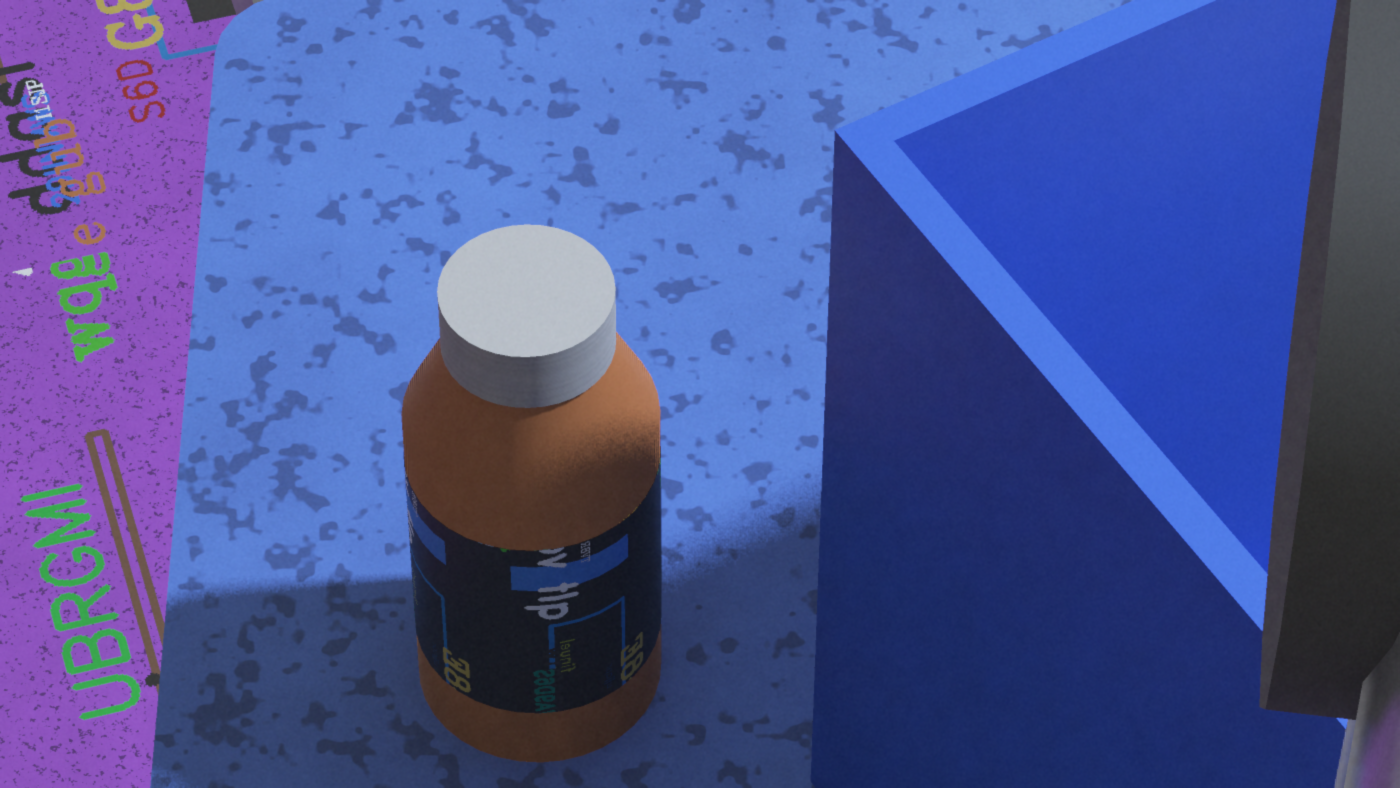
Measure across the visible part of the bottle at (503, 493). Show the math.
Physical span ≈ 4.4 cm
Endpoints: (406, 496), (660, 490)
Apparent span = √((660 − 406)² + (496 − 490)²) = 254 px
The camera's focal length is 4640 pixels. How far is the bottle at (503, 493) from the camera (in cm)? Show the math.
Depth = focal length × physical span / apparent span = 4640 × 4.4 / 254 = 80.4 cm
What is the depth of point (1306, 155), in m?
0.777
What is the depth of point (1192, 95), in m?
0.747
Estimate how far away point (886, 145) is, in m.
0.711
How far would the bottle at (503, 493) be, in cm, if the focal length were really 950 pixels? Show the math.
Depth = focal length × physical span / apparent span = 950 × 4.4 / 254 = 16.5 cm
